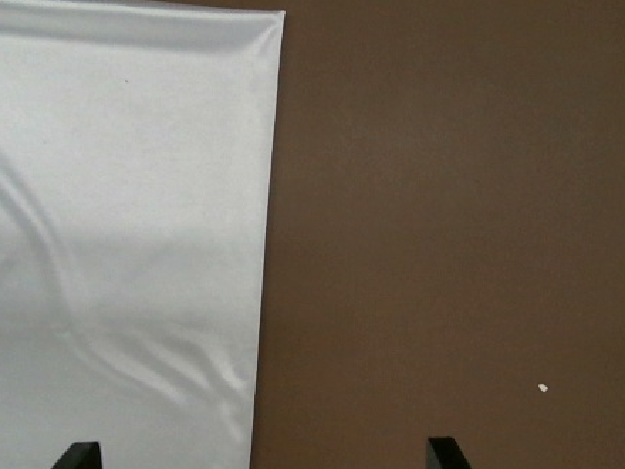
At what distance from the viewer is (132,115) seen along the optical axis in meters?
0.538

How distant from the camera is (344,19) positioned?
1.763 feet

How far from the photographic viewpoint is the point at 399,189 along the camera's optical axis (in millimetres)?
552

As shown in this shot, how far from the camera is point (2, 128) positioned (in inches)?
21.04

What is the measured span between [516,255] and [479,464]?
22.5 centimetres

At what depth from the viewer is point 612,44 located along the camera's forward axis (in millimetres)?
547

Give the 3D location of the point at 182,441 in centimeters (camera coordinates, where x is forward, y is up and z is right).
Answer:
(56.5, -21.6, -13.6)

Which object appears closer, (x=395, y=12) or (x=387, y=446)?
(x=395, y=12)

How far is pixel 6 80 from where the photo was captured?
531mm

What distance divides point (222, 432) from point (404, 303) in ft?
0.759

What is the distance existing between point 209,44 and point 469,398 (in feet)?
1.457

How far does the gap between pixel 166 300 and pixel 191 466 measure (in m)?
0.178

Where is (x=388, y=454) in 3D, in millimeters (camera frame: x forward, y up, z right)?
(573, -231, 80)

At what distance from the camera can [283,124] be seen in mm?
543

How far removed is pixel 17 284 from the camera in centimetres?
54.7
